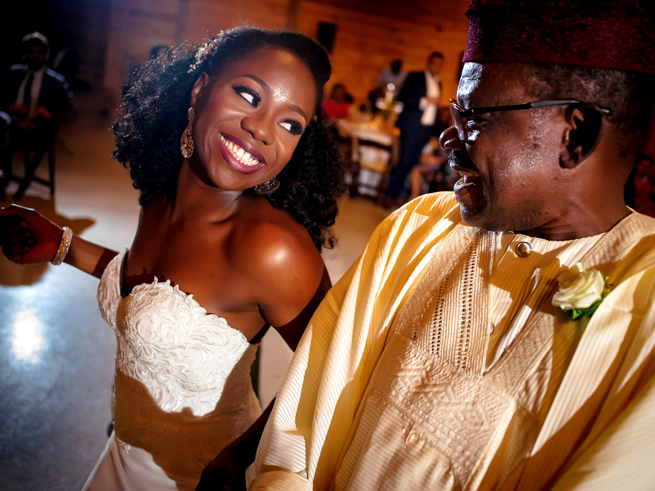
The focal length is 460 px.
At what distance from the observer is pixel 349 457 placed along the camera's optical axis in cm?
109

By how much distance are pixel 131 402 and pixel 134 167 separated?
3.23 ft

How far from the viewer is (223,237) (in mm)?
1569

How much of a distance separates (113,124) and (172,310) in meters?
1.08

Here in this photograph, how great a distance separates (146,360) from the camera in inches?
60.5

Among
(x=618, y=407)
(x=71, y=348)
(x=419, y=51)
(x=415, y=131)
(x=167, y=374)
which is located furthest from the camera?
(x=419, y=51)

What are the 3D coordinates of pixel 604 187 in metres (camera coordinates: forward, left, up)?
(0.96, -0.58, 0.12)

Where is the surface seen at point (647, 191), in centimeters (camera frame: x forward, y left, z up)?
(536, -377, 63)

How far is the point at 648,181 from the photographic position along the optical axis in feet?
18.3

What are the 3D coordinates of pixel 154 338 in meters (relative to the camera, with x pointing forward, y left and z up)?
(1.46, 0.55, -0.30)

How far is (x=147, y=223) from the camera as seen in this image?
1.85 metres

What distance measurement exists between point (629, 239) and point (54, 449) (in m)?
2.78

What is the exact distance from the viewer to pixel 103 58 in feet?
41.2

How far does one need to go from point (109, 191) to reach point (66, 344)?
12.7 ft

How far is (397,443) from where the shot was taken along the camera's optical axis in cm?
99

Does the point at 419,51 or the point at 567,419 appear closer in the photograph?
the point at 567,419

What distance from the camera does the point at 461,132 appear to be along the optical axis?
103 centimetres

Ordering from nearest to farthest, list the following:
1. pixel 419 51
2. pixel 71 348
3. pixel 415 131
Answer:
pixel 71 348, pixel 415 131, pixel 419 51

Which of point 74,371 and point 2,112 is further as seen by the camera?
point 2,112

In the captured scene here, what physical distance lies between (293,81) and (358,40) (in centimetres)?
1182

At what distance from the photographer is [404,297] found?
3.81ft

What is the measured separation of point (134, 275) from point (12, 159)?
7.29m

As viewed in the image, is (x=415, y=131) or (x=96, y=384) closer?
(x=96, y=384)
